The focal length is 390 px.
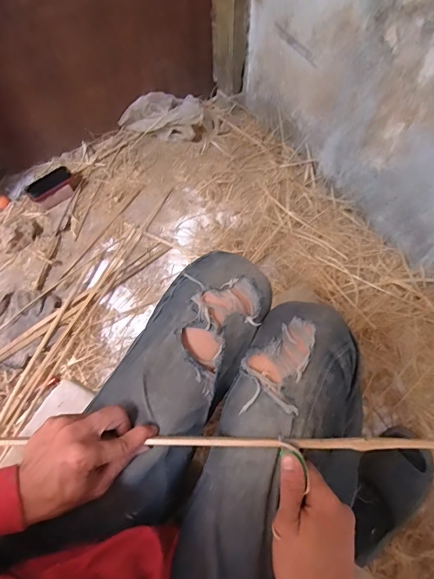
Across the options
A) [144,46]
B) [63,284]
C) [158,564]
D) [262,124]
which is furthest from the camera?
[262,124]

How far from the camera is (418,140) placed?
31.68 inches

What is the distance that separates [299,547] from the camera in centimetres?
33.8

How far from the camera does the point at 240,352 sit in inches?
17.95

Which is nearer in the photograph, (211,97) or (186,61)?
(186,61)

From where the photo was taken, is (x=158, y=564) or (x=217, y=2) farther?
(x=217, y=2)

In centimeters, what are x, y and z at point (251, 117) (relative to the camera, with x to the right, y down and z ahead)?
(11.5, -56.4, 127.5)

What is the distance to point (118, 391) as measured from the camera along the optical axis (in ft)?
1.440

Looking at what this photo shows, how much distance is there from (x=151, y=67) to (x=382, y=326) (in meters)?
0.985

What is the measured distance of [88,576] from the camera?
0.388 m

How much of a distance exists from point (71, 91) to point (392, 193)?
92.4 centimetres

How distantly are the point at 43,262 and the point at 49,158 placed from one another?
379 millimetres

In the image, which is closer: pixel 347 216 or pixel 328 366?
pixel 328 366

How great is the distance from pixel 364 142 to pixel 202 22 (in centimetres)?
62.5

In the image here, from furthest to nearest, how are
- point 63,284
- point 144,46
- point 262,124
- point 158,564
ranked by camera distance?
point 262,124 → point 144,46 → point 63,284 → point 158,564

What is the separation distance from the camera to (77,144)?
1215 mm

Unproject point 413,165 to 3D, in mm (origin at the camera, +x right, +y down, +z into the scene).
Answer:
(429, -271, 847)

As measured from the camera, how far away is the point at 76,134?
120.1 cm

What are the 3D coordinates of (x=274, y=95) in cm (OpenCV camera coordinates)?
(17.4, -58.5, 116.8)

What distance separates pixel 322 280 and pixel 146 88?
0.801 m

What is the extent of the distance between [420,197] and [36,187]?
3.304 ft

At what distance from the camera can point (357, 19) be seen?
79.7 cm

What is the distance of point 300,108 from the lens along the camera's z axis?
1.080 meters
